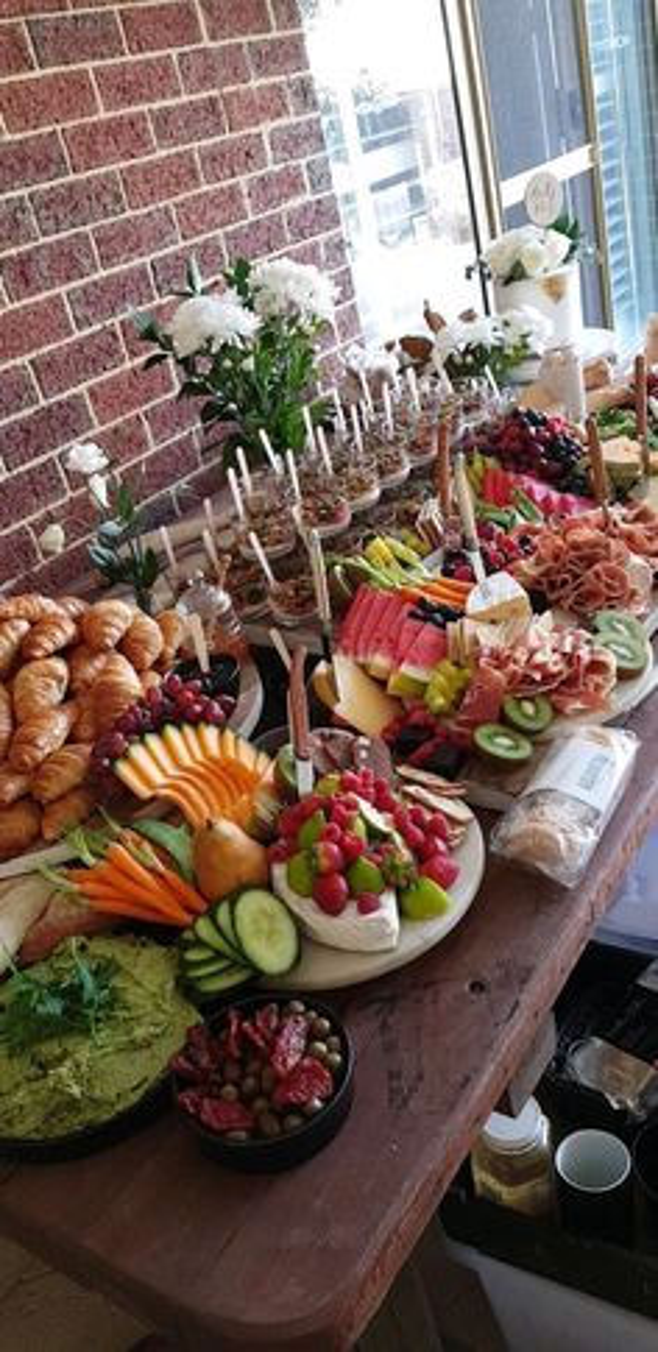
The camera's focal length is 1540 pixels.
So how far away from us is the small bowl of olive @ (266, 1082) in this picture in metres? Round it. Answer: 1.2 m
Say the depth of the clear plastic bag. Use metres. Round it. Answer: 1.4 m
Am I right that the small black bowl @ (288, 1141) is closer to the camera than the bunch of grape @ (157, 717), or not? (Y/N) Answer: Y
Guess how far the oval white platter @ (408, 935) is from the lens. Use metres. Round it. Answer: 1.4 m
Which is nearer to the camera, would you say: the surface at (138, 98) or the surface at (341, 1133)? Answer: the surface at (341, 1133)
